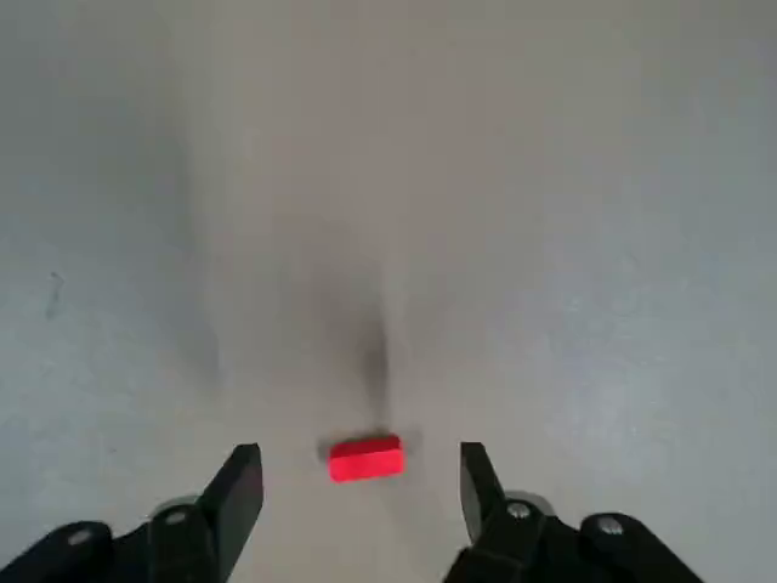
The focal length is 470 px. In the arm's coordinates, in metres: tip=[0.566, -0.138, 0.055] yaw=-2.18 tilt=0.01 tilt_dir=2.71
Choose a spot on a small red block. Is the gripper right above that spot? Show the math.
Small red block: pixel (376, 456)
Going straight down, the gripper lands at: (370, 406)
Error right in the picture: about 0.002 m
Error up in the picture: about -0.019 m
Picture right, in the arm's axes = (cos(yaw), sin(yaw)) = (cos(-2.18), sin(-2.18)) = (-0.572, -0.820)
Picture up, in the arm's axes = (-sin(yaw), cos(yaw)) = (0.820, -0.572)
Move = error right * picture right + error up * picture up = 0.002 * (-0.572, -0.820) + (-0.019) * (0.820, -0.572) = (-0.017, 0.009) m
Goal = tip + move = (0.566, -0.138) + (-0.017, 0.009) = (0.549, -0.129) m
Distance to move = sqrt((-0.017)^2 + 0.009^2) = 0.019 m
Lined up (within 0.02 m)? 0.019 < 0.02, so yes
